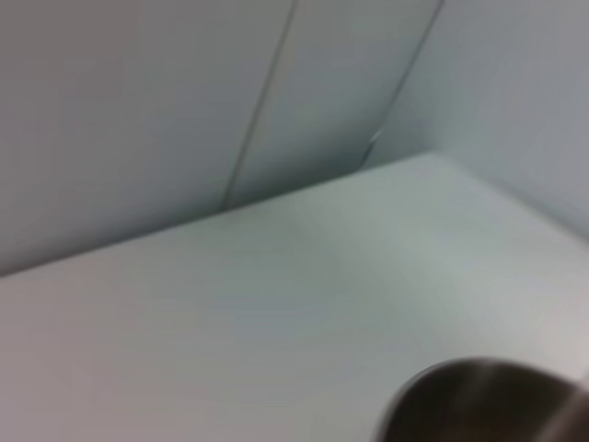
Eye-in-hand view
**what is distance of the spot seen at x=488, y=401 to the camera
Answer in cm. Reply in plain English.**
It's about 26.2 centimeters away.

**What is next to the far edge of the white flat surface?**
Pale grey panels

**Can you see whether pixel x=33, y=102 or pixel x=484, y=75 is farther from the camera? Reply in plain English.**
Pixel x=484, y=75 is farther.

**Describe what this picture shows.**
A blurry view of a plain white surface meeting pale grey panelled walls at a corner, with part of a dark rounded object at the bottom right.

**Does the camera see pixel x=121, y=231 at a greater distance than pixel x=147, y=103? Answer yes or no.**
Yes

**In this image, which is closer: pixel x=527, y=342 or pixel x=207, y=34? Reply in plain English.**
Should be pixel x=207, y=34.

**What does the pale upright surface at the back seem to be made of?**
It looks like smooth, pale panels with thin seams between them, but the exact material is hard to tell.

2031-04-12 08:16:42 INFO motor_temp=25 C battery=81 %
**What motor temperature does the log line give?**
25 C

